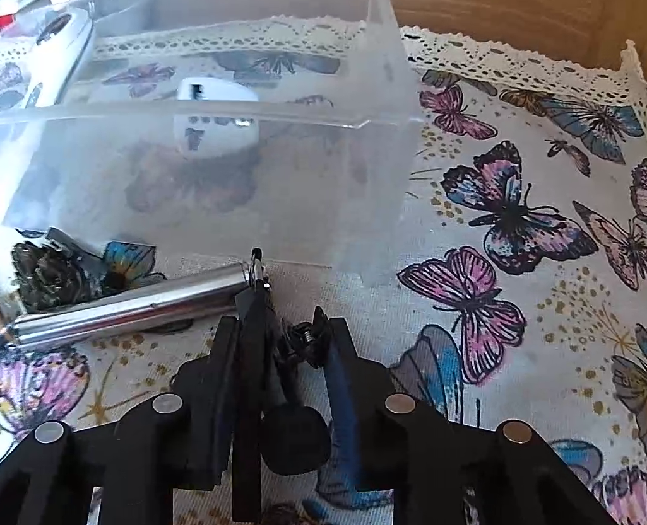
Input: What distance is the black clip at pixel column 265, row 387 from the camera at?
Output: about 4.3 in
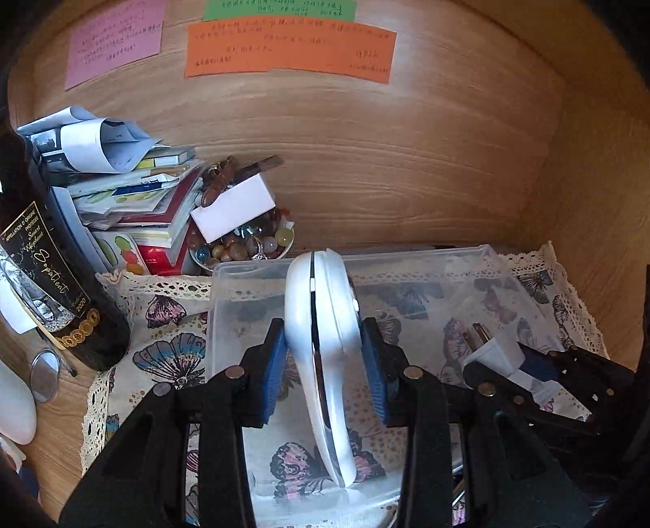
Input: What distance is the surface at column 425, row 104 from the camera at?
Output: about 8.8 in
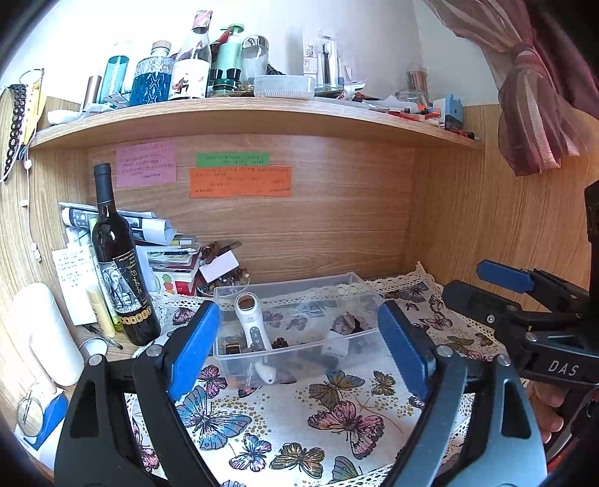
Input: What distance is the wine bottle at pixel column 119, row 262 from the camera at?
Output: about 9.7 in
